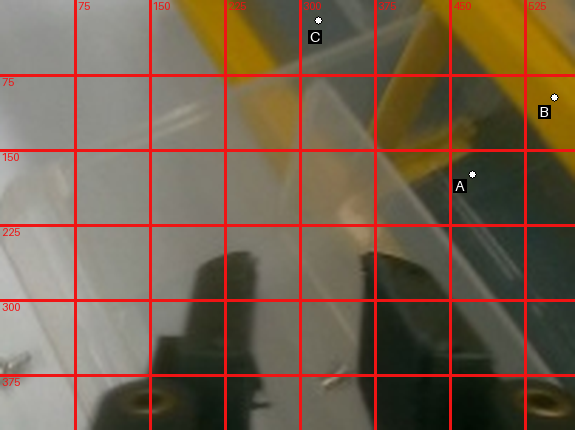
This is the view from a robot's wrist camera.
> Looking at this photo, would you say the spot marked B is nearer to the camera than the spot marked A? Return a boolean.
true
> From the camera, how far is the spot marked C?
roughly 21.7 cm
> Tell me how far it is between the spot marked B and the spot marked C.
roughly 10.3 cm
